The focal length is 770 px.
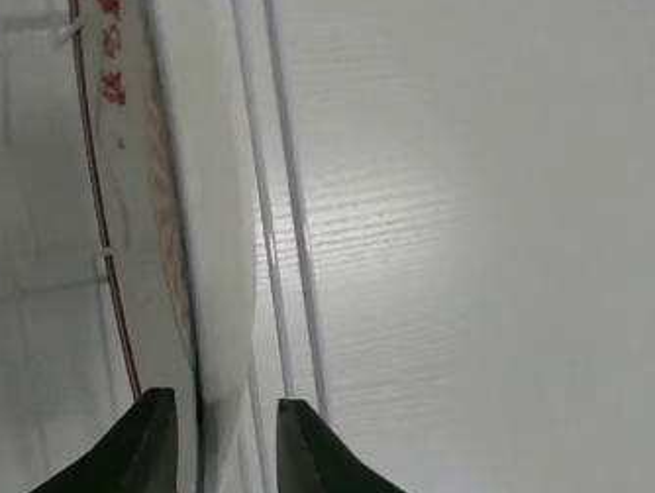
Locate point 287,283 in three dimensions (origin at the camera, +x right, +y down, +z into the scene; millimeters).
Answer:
(-19, 18, 361)

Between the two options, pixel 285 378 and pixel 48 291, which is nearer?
pixel 48 291

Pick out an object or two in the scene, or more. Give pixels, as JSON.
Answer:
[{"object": "orange sunburst plate", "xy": [161, 175]}]

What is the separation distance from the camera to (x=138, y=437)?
11.4cm

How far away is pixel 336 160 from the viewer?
0.368 metres

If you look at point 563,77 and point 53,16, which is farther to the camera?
point 563,77

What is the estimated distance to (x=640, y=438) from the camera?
0.420 meters

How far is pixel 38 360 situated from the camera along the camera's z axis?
0.328m

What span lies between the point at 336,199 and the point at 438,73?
78mm

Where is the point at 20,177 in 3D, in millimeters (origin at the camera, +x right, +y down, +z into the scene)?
(-133, -30, 325)

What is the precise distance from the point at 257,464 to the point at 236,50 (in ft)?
0.628

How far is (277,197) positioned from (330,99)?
0.052m

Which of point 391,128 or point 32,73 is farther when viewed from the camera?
point 391,128

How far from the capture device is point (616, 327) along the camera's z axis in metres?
0.414

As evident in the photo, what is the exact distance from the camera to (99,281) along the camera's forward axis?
33.6cm

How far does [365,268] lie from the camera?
0.372 metres

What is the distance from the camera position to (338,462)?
0.348 feet
